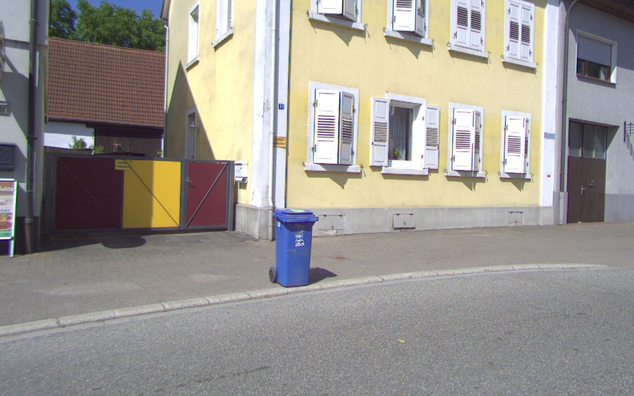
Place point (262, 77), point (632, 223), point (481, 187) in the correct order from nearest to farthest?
point (262, 77) → point (481, 187) → point (632, 223)

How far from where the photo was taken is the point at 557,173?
45.1 ft

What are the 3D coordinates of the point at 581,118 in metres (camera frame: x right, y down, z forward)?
(8.54, -2.49, 14.67)

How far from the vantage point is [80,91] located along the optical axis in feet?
87.1

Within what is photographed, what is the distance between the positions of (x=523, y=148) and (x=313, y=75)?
710cm

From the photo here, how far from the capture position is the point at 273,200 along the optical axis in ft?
30.0

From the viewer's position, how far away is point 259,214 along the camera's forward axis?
350 inches

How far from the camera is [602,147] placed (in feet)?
51.6

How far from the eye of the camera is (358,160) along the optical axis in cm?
1018

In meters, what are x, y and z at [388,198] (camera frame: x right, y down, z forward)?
(1.71, 0.00, 10.71)

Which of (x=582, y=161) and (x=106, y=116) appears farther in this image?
(x=106, y=116)

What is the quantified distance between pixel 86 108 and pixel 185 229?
20392mm

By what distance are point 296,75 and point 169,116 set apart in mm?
8144

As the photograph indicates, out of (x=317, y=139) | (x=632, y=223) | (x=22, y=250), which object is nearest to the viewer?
(x=22, y=250)

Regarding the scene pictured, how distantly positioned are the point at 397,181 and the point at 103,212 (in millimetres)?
6532

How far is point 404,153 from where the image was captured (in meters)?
12.5

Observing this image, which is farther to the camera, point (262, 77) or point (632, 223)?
point (632, 223)

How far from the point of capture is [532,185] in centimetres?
1346

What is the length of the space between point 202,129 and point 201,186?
312cm

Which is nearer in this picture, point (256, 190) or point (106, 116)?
point (256, 190)

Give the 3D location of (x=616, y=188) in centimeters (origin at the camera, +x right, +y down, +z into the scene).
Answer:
(1041, -33, 1590)

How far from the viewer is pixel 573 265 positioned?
7704 millimetres

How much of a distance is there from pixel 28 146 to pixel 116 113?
21626mm
